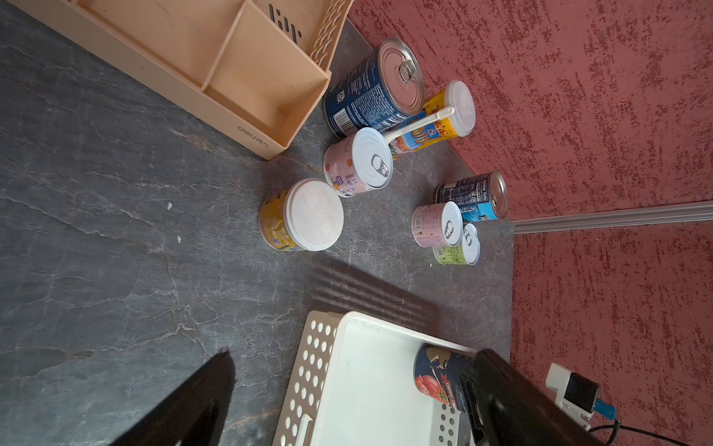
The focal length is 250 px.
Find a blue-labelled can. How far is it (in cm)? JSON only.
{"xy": [377, 96], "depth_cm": 28.9}
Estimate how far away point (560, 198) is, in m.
0.722
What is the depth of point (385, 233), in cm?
41.6
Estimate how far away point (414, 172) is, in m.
0.492
